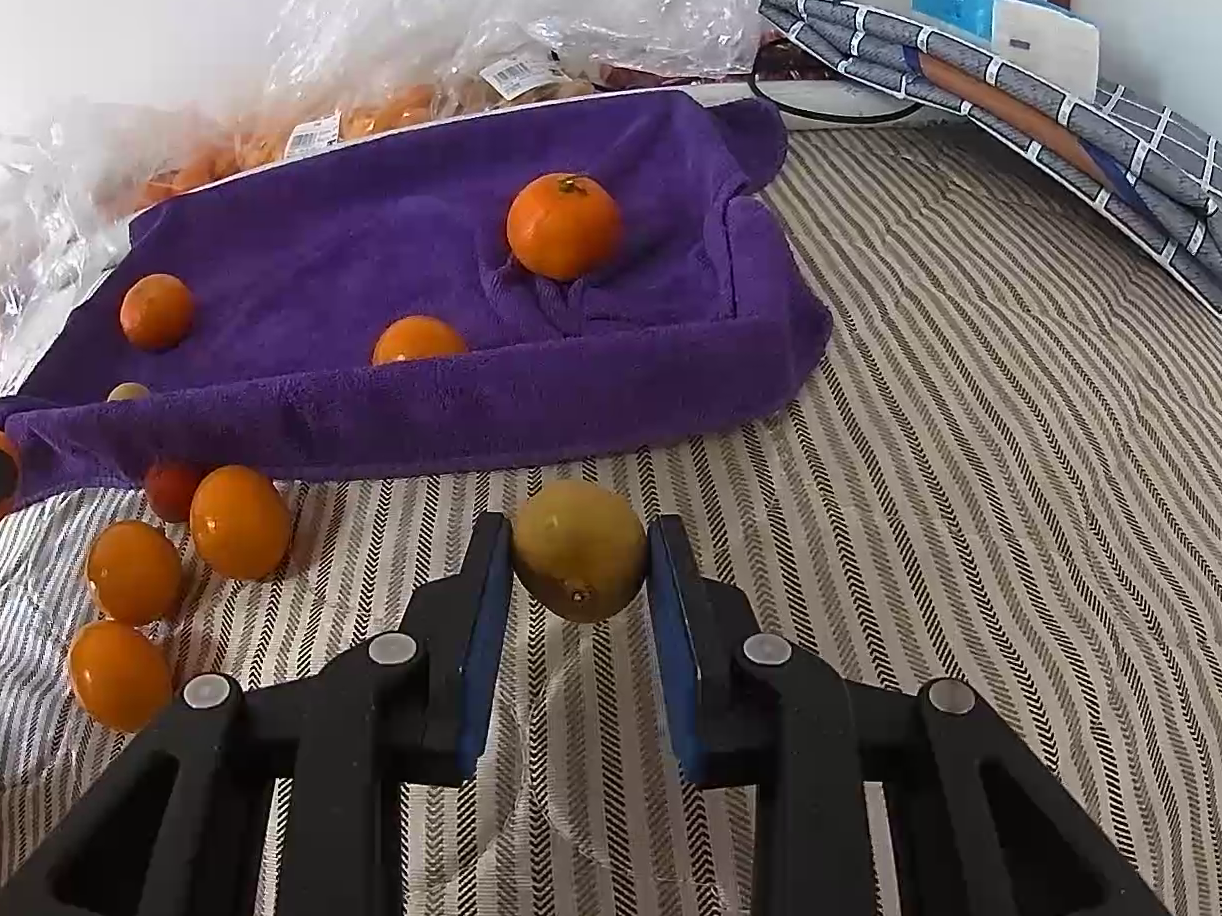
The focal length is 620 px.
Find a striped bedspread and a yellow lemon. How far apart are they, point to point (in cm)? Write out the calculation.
Striped bedspread: at (1016, 496), depth ~ 14.0 cm
Yellow lemon: at (580, 561), depth ~ 10.6 cm
Difference in the image plane ~ 12.3 cm
Depth difference = 14.0 - 10.6 = 3.4 cm
Total distance = sqrt(difference in the image plane**2 + depth difference**2) = sqrt(12.3**2 + 3.4**2) = 12.8 cm
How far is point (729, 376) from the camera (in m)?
0.16
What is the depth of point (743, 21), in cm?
29.3
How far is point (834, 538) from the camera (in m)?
0.14
